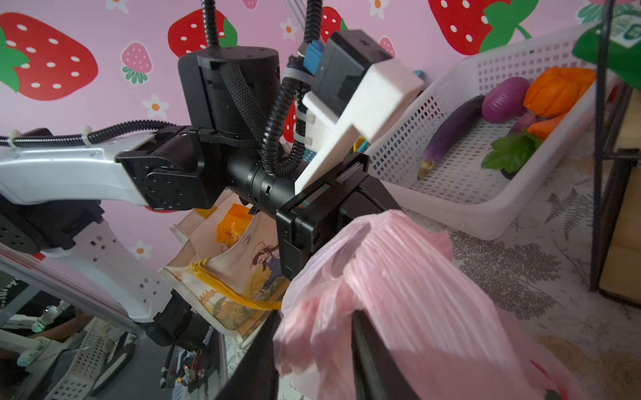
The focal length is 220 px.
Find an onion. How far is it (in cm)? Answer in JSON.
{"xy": [504, 107], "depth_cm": 38.4}
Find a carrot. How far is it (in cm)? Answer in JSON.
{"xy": [542, 128], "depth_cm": 28.6}
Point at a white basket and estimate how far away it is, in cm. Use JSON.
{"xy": [464, 195], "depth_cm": 36.7}
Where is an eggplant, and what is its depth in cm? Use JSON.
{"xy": [464, 118], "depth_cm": 44.1}
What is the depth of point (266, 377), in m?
0.067
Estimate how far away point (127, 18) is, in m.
0.572
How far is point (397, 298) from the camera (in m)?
0.079
